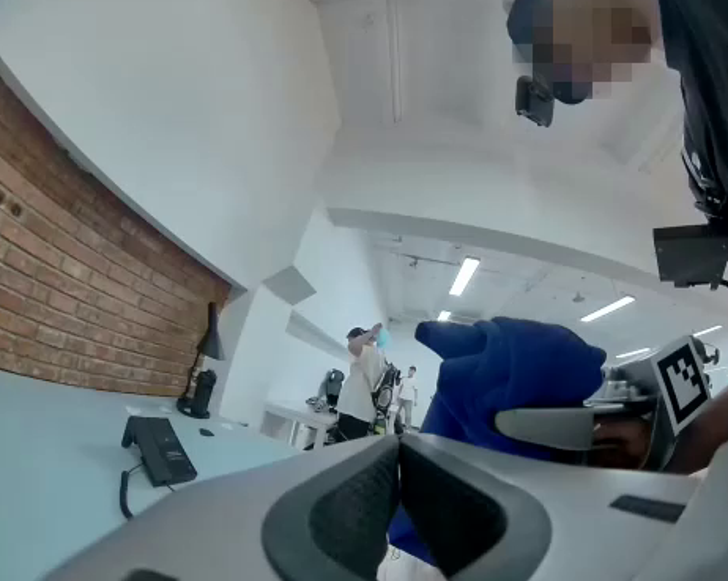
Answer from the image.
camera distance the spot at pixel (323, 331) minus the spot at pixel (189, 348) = 1.01 metres.
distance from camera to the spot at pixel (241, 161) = 1.06 metres.
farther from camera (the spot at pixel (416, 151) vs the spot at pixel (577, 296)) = The spot at pixel (577, 296).
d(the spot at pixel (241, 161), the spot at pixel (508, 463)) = 1.38 metres.
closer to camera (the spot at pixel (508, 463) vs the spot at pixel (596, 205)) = The spot at pixel (508, 463).
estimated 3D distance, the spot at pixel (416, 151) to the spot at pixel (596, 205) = 1.45 metres.
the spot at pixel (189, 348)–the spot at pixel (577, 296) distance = 4.03 metres.
